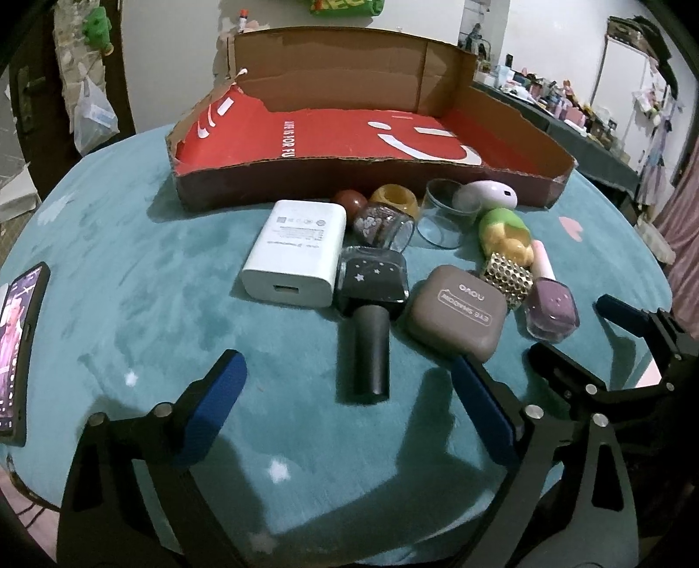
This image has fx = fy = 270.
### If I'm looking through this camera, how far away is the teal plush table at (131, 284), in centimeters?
approx. 13.2 centimeters

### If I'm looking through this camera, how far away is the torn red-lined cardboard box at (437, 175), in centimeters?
approx. 17.8 centimeters

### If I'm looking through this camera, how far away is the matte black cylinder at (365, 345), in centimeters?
approx. 10.8 centimeters

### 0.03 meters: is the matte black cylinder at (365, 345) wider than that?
nope

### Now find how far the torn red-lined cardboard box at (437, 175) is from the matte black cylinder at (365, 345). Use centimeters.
approx. 13.7 centimeters

